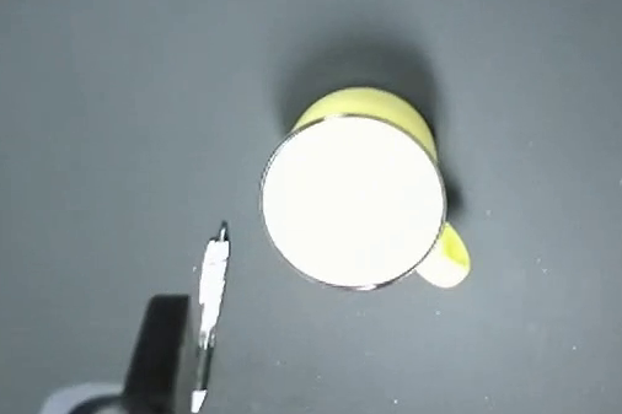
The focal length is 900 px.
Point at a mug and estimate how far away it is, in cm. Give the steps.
Location: (362, 230)
Opposite edges: (267, 226), (440, 175)
Size in pixels = √((440 - 267)² + (226 - 175)²) = 180 px
Real size ≈ 9.3 cm
Distance from the camera = focal length · real size / size in pixels = 900 · 9.3 / 180 = 46.5 cm
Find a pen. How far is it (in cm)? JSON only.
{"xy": [214, 258], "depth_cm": 57.5}
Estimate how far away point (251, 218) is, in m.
0.565
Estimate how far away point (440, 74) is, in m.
0.514
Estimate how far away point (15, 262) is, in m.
0.603
